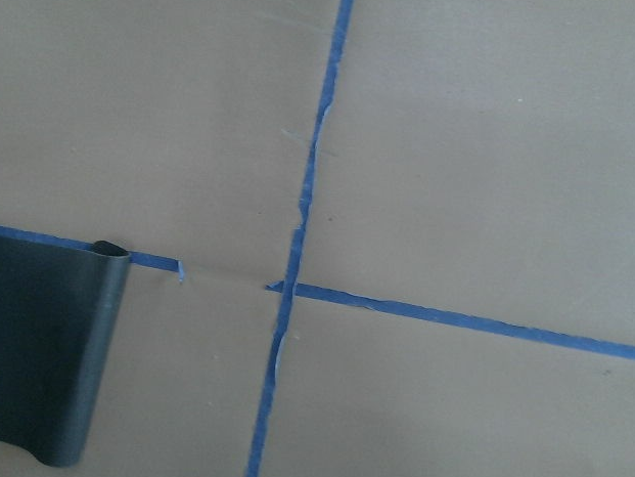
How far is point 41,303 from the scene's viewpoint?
0.375 m

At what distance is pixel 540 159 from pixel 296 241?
192mm

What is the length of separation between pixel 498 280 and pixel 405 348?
86mm

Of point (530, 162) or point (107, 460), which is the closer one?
point (530, 162)

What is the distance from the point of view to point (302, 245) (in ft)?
1.193

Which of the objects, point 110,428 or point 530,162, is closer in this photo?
point 530,162

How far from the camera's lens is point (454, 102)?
0.355 metres

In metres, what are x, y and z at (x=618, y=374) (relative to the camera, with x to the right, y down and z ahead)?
(0.220, 0.099, 0.346)

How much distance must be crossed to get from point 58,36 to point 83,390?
0.282m

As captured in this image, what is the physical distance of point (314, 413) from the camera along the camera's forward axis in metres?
0.363

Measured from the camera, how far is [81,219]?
14.87 inches

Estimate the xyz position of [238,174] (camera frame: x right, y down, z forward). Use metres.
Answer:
(-0.061, -0.050, 0.367)

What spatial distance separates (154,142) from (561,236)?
0.318 meters

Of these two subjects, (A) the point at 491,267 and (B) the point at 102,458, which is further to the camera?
(B) the point at 102,458

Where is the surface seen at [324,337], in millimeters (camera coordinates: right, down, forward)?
(5, 76, 362)

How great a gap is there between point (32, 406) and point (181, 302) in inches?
5.67

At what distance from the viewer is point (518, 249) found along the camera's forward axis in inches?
13.83

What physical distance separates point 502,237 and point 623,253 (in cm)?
8.7

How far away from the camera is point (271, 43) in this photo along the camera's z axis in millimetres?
366

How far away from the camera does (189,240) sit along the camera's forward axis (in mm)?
370

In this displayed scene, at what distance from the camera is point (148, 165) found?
1.224 ft
